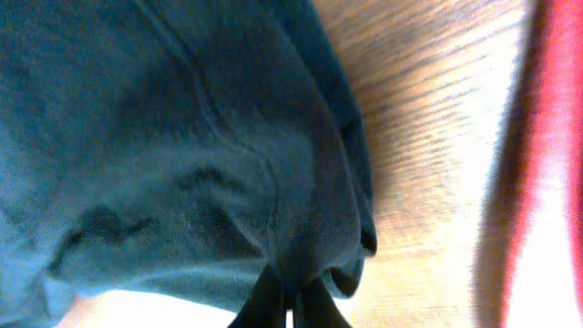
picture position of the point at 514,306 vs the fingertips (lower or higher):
lower
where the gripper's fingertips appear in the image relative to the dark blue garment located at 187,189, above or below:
below
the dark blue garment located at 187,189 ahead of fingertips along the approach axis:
23 millimetres
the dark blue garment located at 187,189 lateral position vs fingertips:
left by 37 millimetres
